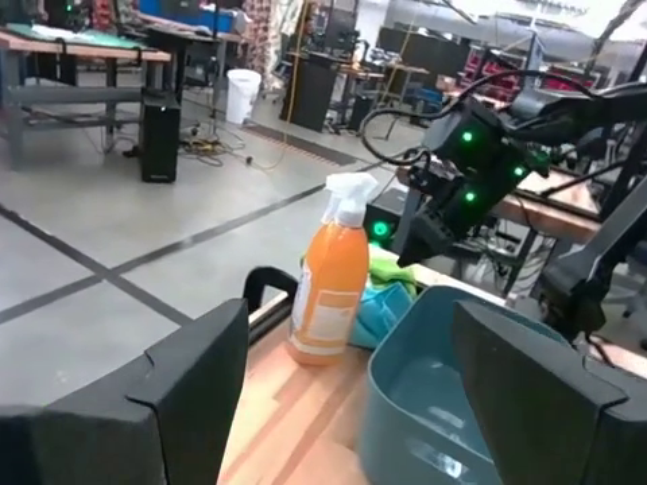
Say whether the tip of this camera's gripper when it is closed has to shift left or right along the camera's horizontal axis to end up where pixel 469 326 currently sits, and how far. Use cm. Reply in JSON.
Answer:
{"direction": "right", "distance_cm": 2.4}

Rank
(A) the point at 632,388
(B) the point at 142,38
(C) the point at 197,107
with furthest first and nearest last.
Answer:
(C) the point at 197,107
(B) the point at 142,38
(A) the point at 632,388

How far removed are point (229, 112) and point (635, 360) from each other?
5405mm

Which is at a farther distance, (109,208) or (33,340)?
(109,208)

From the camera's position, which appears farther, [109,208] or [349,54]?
[349,54]

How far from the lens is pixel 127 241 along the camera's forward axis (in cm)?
246.6

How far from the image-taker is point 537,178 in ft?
6.292

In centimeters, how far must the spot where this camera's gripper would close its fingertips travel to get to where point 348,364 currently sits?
50.6

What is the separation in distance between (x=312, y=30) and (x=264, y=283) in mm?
5670

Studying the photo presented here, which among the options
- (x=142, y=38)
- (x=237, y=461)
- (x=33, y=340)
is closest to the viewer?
(x=237, y=461)

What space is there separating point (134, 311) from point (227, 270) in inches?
23.96

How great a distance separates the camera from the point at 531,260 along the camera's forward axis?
265.3 centimetres

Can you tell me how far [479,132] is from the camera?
488 mm

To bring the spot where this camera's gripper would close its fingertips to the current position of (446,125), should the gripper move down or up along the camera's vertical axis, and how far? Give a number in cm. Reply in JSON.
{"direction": "up", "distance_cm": 15.4}

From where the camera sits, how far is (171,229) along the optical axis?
8.942 feet

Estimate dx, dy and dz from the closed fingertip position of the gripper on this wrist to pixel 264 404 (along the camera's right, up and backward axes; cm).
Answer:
(-7.6, -16.6, -38.8)

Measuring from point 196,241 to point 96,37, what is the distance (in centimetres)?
185.2

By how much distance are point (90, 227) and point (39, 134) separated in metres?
1.790

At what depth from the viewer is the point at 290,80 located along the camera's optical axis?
19.294 ft

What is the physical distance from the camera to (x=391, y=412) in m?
0.387

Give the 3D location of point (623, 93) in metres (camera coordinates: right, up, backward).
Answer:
(0.347, 0.172, -0.508)

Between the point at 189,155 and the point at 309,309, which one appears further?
the point at 189,155

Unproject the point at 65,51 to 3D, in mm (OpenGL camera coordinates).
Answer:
(-1693, 1250, -2814)

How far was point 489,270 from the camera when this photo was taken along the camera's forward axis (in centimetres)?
282.8

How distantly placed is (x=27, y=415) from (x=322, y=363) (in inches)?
21.98

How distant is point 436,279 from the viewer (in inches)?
34.22

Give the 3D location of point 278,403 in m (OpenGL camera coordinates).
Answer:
(-0.053, -0.187, -0.504)
